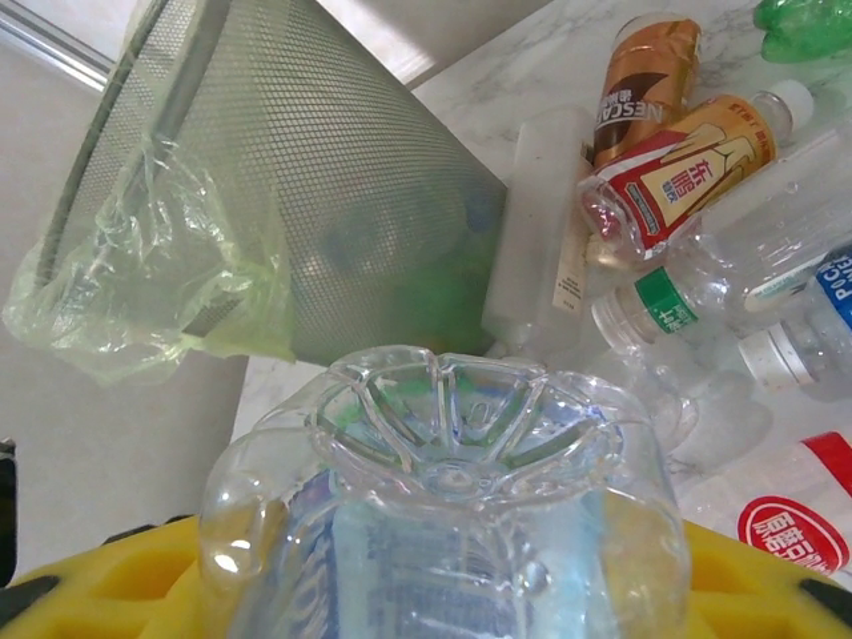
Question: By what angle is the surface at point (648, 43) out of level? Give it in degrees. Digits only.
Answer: 19

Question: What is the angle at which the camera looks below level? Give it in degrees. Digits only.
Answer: 41

